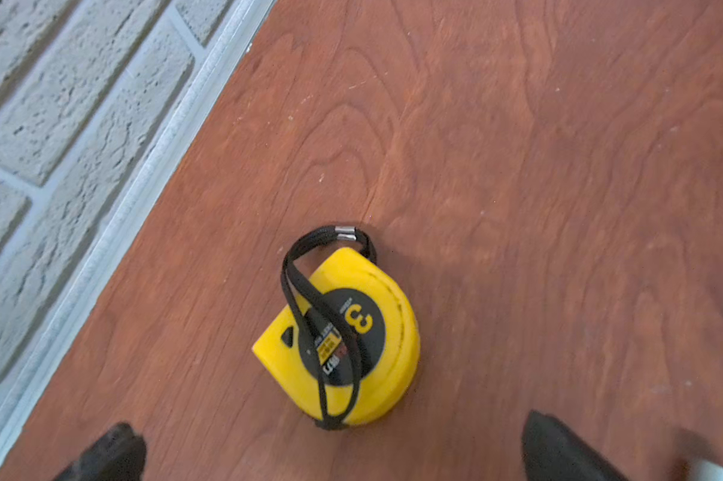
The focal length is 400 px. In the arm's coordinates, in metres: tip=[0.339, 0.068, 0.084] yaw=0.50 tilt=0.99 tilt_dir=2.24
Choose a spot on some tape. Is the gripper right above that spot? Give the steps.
Tape: at (340, 338)
Spot straight below the gripper: (383, 432)
Gap right in the image ≈ -0.010 m
Gap up in the image ≈ 0.028 m
Image right, in the arm's axes = (cos(yaw), sin(yaw)) = (cos(0.50), sin(0.50)) = (0.878, 0.479)
Image up, in the arm's axes = (-sin(yaw), cos(yaw)) = (-0.479, 0.878)
Move = gap right × image right + gap up × image up = -0.010 × (0.878, 0.479) + 0.028 × (-0.479, 0.878) = (-0.022, 0.020) m
Target = tip + move = (0.339, 0.068) + (-0.022, 0.020) = (0.317, 0.088) m
Distance to move = √((-0.022)² + 0.020²) = 0.030 m
Lined up (within 0.02 m)? 0.030 ≥ 0.02, so no
